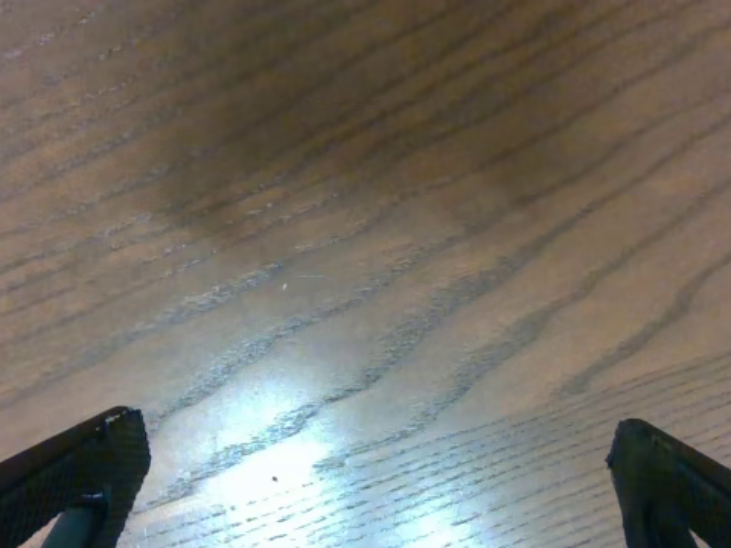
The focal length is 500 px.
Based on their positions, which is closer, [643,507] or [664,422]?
[643,507]

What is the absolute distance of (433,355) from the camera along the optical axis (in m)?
0.15

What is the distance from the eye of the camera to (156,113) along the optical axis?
0.14 meters

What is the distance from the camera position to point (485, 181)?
0.14 m

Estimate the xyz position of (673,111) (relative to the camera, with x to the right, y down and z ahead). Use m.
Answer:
(0.087, -0.046, 0.136)

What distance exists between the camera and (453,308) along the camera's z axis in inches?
5.79

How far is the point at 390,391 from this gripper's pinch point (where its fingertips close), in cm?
5.8

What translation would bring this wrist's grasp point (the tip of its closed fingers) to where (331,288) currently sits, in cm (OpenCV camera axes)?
(-1.2, -3.0, 5.1)

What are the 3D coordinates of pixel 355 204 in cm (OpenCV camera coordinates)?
(-0.3, -2.0, 14.1)

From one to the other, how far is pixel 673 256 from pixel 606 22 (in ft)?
0.23

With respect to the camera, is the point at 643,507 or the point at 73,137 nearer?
the point at 643,507

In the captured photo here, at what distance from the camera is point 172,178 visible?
5.52 inches

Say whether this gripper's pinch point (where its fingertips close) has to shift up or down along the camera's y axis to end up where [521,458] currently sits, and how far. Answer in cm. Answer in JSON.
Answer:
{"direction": "down", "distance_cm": 2.5}

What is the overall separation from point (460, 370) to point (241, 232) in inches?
3.05

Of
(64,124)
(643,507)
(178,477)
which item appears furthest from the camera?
(178,477)

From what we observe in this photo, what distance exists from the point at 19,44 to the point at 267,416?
12.5 cm

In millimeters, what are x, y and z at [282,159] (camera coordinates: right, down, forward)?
(-23, -32, 139)

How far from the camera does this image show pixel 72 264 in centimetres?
14.5

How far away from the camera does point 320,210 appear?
0.14 metres

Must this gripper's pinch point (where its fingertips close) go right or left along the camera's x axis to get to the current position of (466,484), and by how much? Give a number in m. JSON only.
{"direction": "right", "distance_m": 0.031}

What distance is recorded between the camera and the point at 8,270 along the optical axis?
0.477ft

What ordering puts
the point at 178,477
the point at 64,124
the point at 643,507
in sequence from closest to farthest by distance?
the point at 643,507 → the point at 64,124 → the point at 178,477

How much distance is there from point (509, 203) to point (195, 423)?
11.6 cm

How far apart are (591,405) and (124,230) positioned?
0.15m

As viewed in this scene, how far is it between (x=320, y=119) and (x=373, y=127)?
0.01m

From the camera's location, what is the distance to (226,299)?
0.15 metres
